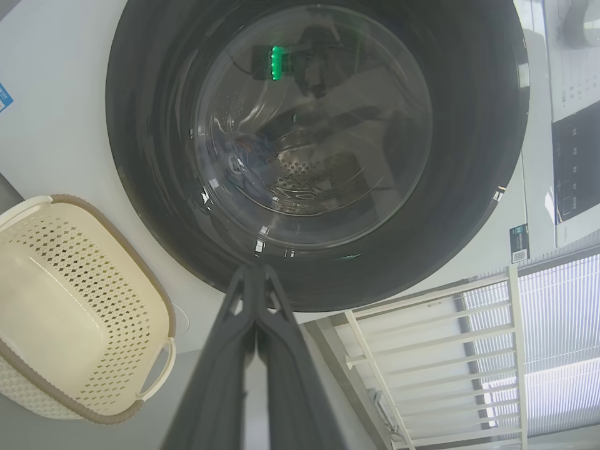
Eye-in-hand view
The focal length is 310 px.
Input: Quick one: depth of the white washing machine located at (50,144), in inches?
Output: Maybe 15.0 in.
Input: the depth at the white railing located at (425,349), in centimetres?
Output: About 167.7 cm from the camera.
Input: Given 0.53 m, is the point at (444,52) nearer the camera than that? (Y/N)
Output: Y.
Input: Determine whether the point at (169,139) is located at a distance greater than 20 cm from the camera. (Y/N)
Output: Y.
